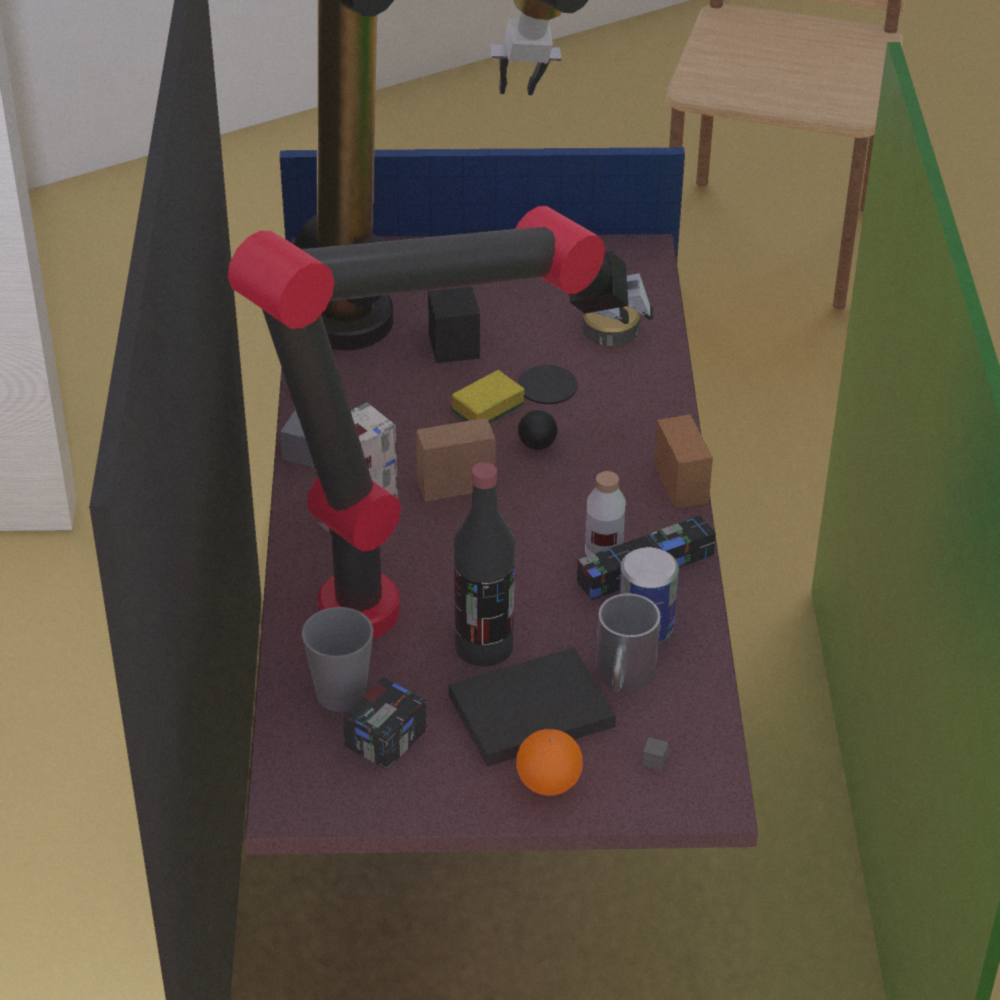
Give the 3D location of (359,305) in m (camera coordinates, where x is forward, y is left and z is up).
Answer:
(3.318, 0.208, 0.288)

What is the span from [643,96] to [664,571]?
2.821 meters

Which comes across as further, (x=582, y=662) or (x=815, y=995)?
(x=815, y=995)

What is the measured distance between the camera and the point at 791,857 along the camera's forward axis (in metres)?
3.697

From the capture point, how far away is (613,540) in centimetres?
299.7

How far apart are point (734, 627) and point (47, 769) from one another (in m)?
1.252

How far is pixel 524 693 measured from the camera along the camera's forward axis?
2811mm

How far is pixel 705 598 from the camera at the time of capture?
9.757 ft

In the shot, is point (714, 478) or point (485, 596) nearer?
point (485, 596)

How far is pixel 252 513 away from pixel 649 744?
140.0cm

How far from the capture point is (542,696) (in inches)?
110.54

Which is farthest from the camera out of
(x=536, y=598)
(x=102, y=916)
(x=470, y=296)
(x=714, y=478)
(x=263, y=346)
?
(x=263, y=346)

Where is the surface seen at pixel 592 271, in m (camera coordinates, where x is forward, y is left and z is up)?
(2.812, -0.116, 0.287)

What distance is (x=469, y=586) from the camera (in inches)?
109.79

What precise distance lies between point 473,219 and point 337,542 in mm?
907

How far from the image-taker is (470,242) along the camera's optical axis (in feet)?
8.782

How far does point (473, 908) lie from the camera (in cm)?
361.5
